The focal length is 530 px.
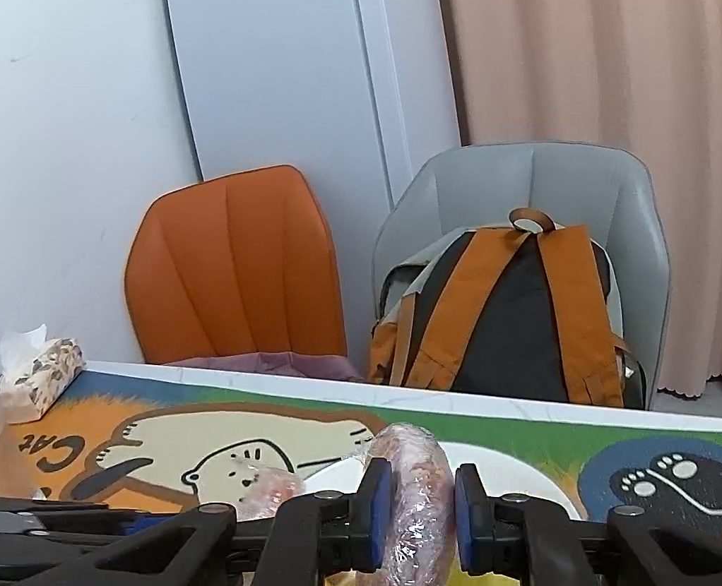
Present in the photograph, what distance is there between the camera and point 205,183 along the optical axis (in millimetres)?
1171

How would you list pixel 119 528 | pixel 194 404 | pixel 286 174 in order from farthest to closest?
pixel 286 174 → pixel 194 404 → pixel 119 528

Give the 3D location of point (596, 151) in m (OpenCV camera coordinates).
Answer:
(0.347, -0.222, 0.719)

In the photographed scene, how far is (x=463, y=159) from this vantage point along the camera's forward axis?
2.779 ft

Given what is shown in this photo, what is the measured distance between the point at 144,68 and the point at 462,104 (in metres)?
0.84

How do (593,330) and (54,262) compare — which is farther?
(54,262)

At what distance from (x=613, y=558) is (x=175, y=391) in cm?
58.7

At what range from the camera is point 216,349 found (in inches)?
45.70

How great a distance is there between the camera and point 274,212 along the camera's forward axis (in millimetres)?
1088

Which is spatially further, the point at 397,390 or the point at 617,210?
the point at 617,210

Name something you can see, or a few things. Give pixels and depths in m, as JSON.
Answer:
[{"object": "white fridge", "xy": [314, 50], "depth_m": 1.015}, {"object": "grey chair", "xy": [589, 184], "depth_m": 0.713}, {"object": "orange padded chair", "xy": [232, 265], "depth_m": 1.138}, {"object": "orange-and-black backpack", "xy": [504, 311], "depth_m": 0.670}]

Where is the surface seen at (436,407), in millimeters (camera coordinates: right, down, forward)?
(68, 103, 466)

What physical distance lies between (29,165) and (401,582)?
3.465 ft

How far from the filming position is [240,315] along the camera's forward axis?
1.15m

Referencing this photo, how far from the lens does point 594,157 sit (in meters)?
0.72

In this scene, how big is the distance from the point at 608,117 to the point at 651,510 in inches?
47.94

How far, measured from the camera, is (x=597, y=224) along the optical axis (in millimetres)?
695

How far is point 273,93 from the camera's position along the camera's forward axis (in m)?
1.09
